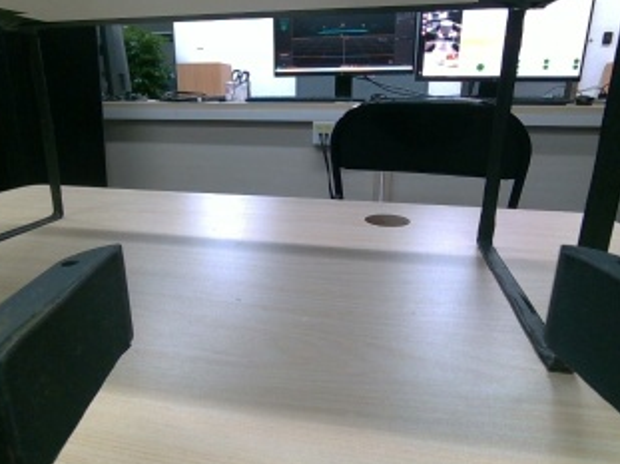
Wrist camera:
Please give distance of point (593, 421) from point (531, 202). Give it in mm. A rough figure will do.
About 1484 mm, straight-line.
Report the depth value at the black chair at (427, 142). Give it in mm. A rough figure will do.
Maybe 975 mm.
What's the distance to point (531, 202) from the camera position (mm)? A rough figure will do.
Somewhere near 1547 mm.
